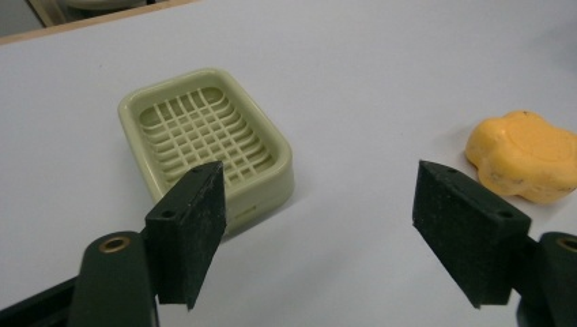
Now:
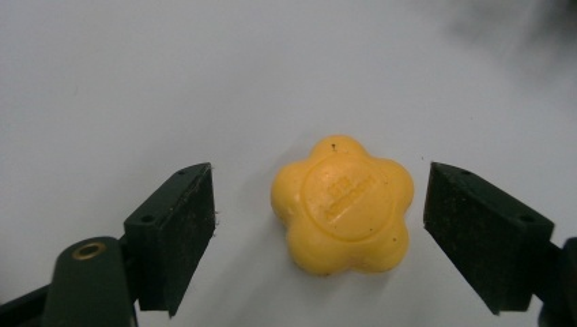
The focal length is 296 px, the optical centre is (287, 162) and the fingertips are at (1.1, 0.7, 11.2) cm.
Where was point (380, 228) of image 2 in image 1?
[565, 159]
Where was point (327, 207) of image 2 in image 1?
[525, 139]
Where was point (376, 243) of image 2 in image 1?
[562, 166]
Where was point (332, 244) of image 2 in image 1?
[530, 159]
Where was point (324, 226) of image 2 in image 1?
[524, 148]
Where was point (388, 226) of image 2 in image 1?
[569, 160]
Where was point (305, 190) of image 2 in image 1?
[509, 128]
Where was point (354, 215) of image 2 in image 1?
[546, 147]
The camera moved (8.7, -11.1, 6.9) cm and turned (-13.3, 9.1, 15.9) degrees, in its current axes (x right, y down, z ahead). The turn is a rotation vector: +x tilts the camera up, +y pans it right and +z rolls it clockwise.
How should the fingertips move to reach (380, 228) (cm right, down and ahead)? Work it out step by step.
Same point in image 1: (565, 159)
Lens distortion: small
Corrected for the turn = (565, 159) rotated by (13.3, -9.1, -15.9) degrees = (481, 28)
Disparity in y = 28 - 228 = -200 px
Pixels from centre = 28 - 162 = -134 px
Depth = (focal length * move down - pixels from centre * move ahead) / disparity = (296 * (-11.1) - (-134) * 6.9) / (-200) = (-3285.6 - (-924.6)) / (-200) = -2361 / (-200) = 11.8 cm
Right of the camera = (x - centre x) * depth / focal length = (380 - 287) * 11.8 / 296 = 3.7 cm
Down from the camera = (y - centre y) * depth / focal length = (228 - 162) * 11.8 / 296 = 2.6 cm
Offset = (right, down, depth) - fingertips = (3.7, 2.6, 11.8) - (1.1, 0.7, 11.2) = (2.6, 1.9, 0.6) cm
Between the fingers? no
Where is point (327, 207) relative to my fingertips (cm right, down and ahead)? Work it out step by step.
Same point in image 1: (525, 139)
Lens distortion: small
Corrected for the turn = (525, 139) rotated by (13.3, -9.1, -15.9) degrees = (446, 17)
Disparity in y = 17 - 207 = -190 px
Pixels from centre = 17 - 162 = -145 px
Depth = (focal length * move down - pixels from centre * move ahead) / disparity = (296 * (-11.1) - (-145) * 6.9) / (-190) = (-3285.6 - (-1000.5)) / (-190) = -2285.1 / (-190) = 12.0 cm
Right of the camera = (x - centre x) * depth / focal length = (327 - 287) * 12.0 / 296 = 1.6 cm
Down from the camera = (y - centre y) * depth / focal length = (207 - 162) * 12.0 / 296 = 1.8 cm
Offset = (right, down, depth) - fingertips = (1.6, 1.8, 12.0) - (1.1, 0.7, 11.2) = (0.5, 1.1, 0.8) cm
Between the fingers? maybe
